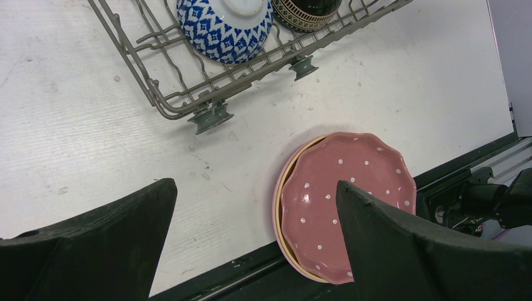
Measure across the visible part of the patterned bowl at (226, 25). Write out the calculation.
Real size ~ 9.7 cm
Edges: (183, 31), (268, 31)
Apparent size = 268 - 183 = 85 px
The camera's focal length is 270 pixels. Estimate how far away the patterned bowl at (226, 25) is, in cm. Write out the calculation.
Distance from the camera = focal length * real size / apparent size = 270 * 9.7 / 85 = 30.8 cm
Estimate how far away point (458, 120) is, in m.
0.519
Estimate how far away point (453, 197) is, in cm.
49.3
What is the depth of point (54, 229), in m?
0.080
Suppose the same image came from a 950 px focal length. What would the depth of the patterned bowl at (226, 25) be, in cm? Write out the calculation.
Distance from the camera = focal length * real size / apparent size = 950 * 9.7 / 85 = 108.4 cm
